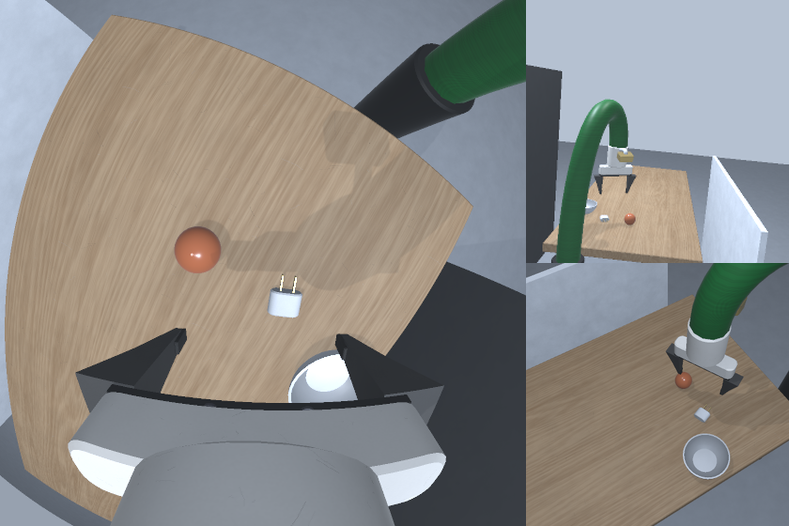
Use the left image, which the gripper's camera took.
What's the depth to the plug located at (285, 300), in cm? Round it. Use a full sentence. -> From the lens, the plug located at (285, 300) is about 26 centimetres away.
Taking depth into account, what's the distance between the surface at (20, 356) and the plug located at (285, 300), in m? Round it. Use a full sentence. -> Measured in 3D, the distance from the surface at (20, 356) to the plug located at (285, 300) is 0.44 metres.
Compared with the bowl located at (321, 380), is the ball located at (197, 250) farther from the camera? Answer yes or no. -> No
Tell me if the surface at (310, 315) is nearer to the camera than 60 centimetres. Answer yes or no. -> Yes
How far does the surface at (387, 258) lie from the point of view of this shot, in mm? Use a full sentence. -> In camera coordinates, the surface at (387, 258) has a depth of 264 millimetres.
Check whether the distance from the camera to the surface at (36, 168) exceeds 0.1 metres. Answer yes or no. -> Yes
